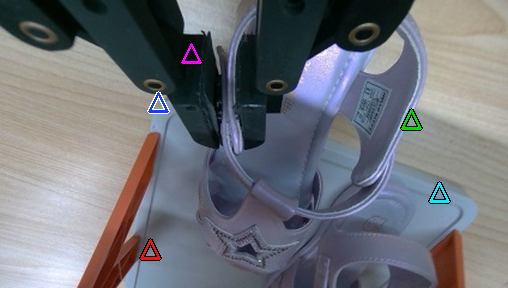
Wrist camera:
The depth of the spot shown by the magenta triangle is seven centimetres.
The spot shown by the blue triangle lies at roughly seventeen centimetres from the camera.
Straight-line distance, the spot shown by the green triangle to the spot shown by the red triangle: twenty-three centimetres.
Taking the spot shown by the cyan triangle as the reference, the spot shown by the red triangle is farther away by five centimetres.
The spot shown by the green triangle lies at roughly seventeen centimetres from the camera.
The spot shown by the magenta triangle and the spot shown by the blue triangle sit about ten centimetres from each other.
